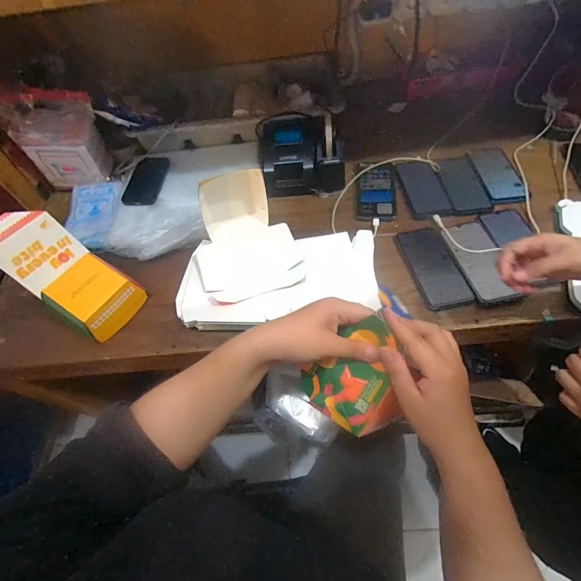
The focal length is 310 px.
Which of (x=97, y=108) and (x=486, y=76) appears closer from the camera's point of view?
(x=97, y=108)

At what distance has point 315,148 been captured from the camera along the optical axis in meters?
0.65

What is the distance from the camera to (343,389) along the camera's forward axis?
0.33 meters

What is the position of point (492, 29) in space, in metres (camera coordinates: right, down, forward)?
(0.450, -0.581, 0.712)

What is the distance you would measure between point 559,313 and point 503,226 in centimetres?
17.3

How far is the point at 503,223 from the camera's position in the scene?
566 mm

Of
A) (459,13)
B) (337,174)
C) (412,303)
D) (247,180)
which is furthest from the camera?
(459,13)

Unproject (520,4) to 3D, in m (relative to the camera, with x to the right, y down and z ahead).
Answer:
(0.485, -0.602, 0.677)

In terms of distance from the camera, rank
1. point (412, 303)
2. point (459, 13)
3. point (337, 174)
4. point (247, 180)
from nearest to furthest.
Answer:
point (412, 303) < point (247, 180) < point (337, 174) < point (459, 13)

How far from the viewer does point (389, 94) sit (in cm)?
82.1

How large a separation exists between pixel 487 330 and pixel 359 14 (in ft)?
2.45

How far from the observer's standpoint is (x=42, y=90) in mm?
525

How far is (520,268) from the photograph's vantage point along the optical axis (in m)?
0.38

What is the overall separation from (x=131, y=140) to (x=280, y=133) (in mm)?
323

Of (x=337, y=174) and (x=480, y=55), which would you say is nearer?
(x=337, y=174)

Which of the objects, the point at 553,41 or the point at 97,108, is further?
the point at 553,41

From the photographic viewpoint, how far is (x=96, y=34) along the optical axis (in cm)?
50.5

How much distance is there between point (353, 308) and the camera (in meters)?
0.31

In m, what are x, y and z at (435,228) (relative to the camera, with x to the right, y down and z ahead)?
(0.263, -0.111, 0.572)

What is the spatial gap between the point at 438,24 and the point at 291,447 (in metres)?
1.25

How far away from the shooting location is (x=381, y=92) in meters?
0.82

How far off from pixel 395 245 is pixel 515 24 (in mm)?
596

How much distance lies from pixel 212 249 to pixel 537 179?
644mm
